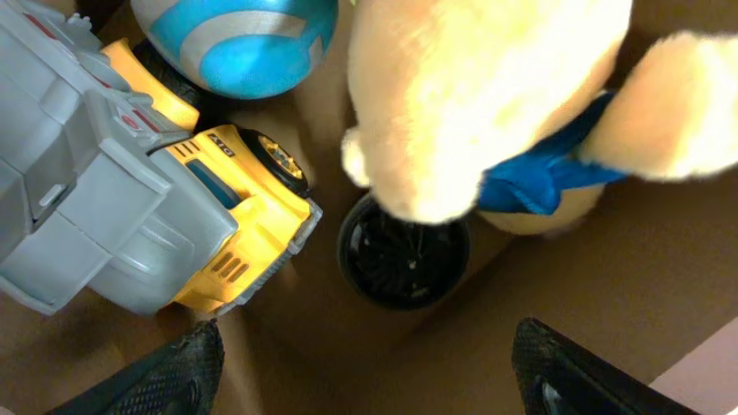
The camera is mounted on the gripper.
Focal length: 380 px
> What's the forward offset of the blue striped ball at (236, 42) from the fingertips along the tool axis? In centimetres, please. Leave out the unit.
3.1
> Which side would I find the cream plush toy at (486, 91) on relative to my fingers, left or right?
right
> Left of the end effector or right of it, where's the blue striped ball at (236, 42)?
left
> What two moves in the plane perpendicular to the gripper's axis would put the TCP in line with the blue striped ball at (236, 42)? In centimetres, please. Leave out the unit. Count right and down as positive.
[-3.3, -6.9]
